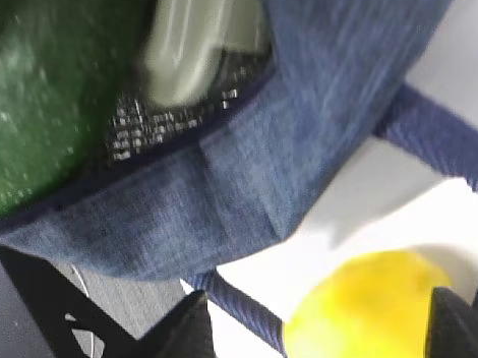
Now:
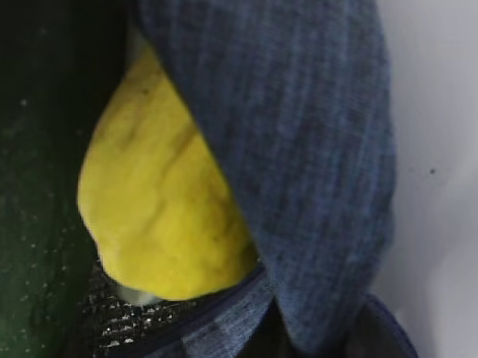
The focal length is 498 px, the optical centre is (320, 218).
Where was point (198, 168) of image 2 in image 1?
out of view
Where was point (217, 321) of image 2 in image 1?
[230, 127]
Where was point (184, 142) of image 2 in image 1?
out of view
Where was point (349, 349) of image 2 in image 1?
on the gripper
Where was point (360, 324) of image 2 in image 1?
on the gripper
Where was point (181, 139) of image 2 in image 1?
out of view
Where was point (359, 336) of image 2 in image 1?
on the gripper
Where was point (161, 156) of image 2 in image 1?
out of view
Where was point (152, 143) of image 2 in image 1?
out of view
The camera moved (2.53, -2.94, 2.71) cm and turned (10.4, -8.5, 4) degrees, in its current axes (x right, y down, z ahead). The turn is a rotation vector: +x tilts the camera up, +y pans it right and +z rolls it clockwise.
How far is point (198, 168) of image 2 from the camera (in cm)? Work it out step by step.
Same point in image 1: out of view, so can't triangulate
Depth by eye: about 11.2 cm
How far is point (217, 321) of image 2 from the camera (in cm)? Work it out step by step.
Same point in image 1: (230, 127)
Lens distortion: small
Without the rotation = (230, 127) rotated by (-10.4, 8.5, -4) degrees = (303, 223)
Disparity in y = 223 - 321 = -98 px
Pixels from centre = 223 - 218 = 5 px
Depth = (focal length * move down - pixels from centre * move ahead) / disparity = (498 * (-2.94) - 5 * 2.71) / (-98) = (-1464.12 - 13.55) / (-98) = -1477.67 / (-98) = 15.1 cm
